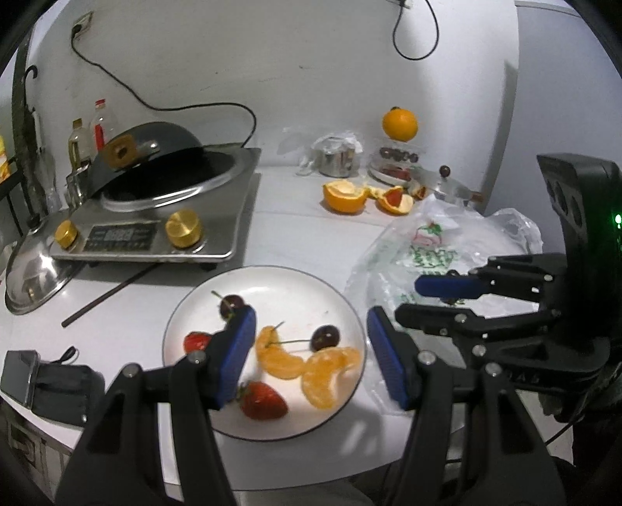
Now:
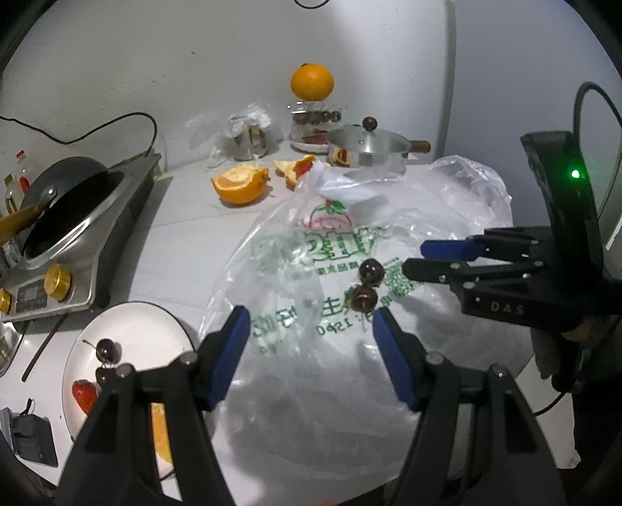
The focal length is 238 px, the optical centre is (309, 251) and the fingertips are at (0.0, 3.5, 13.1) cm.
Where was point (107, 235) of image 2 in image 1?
[242, 204]
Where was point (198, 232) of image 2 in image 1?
[308, 226]
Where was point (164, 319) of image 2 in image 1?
[312, 286]
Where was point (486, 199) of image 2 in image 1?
[526, 242]
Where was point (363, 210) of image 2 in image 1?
[449, 235]
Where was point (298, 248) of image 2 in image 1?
[405, 254]
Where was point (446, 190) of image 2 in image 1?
[502, 232]
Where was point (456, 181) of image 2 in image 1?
[508, 227]
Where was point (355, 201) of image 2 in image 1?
[448, 227]
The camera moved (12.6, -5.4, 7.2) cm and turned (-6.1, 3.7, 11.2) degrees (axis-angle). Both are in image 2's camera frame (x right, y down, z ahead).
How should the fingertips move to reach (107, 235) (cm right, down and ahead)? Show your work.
Match in image 1: (242, 204)
Lens distortion: too large to triangulate
Depth by eye ≈ 20.9 cm
Right of the camera ≈ -24.2 cm
Down from the camera ≈ -1.9 cm
Offset = (right, down, depth) - fingertips = (-24.2, -1.9, 20.9) - (0.0, 3.5, 13.1) = (-24.2, -5.4, 7.8) cm
Between the fingers? no
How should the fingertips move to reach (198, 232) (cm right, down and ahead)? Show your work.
Match in image 1: (308, 226)
Lens distortion: too large to triangulate
Depth by eye ≈ 32.8 cm
Right of the camera ≈ -16.5 cm
Down from the camera ≈ -2.9 cm
Offset = (right, down, depth) - fingertips = (-16.5, -2.9, 32.8) - (0.0, 3.5, 13.1) = (-16.5, -6.4, 19.7) cm
Between the fingers? no
